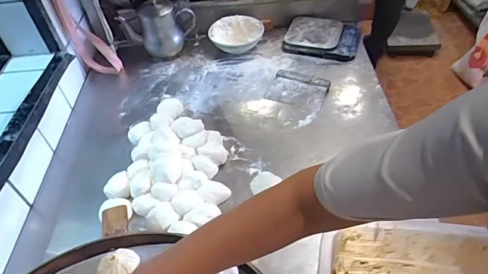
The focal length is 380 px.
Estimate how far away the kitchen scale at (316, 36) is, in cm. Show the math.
Edges: (286, 32), (359, 43)
True span ~ 21.1 cm
Span in the image = sqrt((359 - 286)**2 + (43 - 32)**2) = 74 px
Depth = focal length * true span / span in the image = 380 * 21.1 / 74 = 108.4 cm
